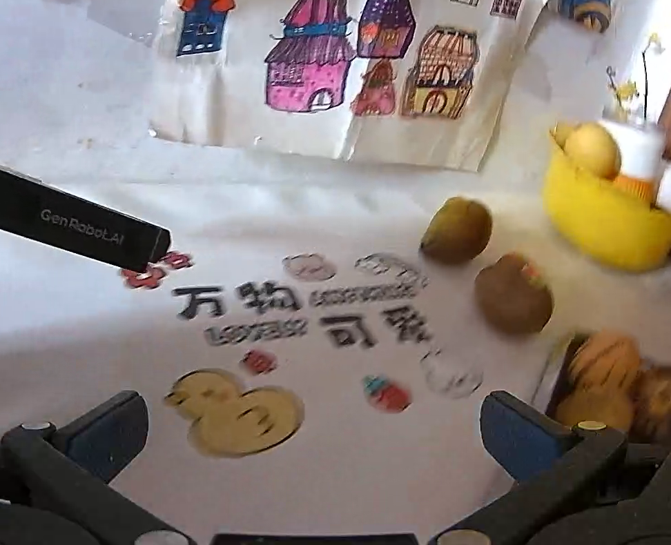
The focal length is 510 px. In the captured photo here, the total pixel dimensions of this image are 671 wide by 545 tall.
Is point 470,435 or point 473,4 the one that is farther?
point 473,4

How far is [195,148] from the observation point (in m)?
0.437

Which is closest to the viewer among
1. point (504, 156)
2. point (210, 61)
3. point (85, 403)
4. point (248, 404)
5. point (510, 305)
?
point (85, 403)

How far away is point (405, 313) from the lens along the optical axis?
37.3cm

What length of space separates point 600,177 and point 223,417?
423mm

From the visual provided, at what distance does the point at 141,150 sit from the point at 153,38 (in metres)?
0.100

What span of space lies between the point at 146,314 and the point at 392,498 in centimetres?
18.3

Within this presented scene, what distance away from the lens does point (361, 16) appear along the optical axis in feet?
1.351

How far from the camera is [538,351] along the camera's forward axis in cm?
37.1

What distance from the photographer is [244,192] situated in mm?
459

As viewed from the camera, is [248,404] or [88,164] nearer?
[248,404]

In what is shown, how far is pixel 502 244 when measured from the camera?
0.497 m

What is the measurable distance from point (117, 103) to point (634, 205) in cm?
48.1

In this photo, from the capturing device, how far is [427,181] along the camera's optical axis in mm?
556

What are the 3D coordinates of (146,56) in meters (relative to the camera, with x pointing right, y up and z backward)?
(-0.151, 0.176, -0.372)

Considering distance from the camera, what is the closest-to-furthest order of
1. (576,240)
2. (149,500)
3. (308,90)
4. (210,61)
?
1. (149,500)
2. (210,61)
3. (308,90)
4. (576,240)

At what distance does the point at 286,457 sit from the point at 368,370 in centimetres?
8.7

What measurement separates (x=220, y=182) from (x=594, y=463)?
43.2 centimetres

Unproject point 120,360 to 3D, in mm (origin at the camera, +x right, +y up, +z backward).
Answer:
(-121, -50, -272)

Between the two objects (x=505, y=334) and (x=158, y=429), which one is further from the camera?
(x=505, y=334)

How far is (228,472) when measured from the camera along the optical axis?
9.21 inches

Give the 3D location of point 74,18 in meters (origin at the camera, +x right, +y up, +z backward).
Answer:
(-0.201, 0.198, -0.328)

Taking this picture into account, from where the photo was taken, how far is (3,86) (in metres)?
0.334
